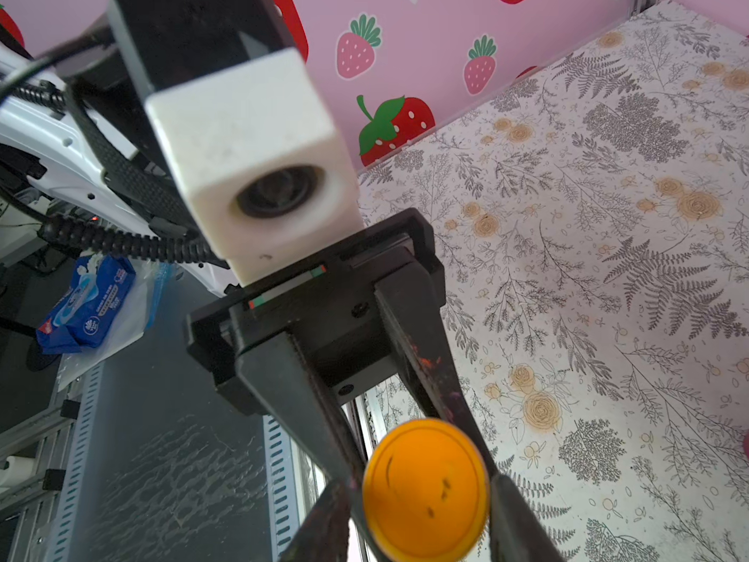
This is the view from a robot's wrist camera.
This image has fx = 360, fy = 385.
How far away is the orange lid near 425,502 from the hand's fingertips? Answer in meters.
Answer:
About 0.012 meters.
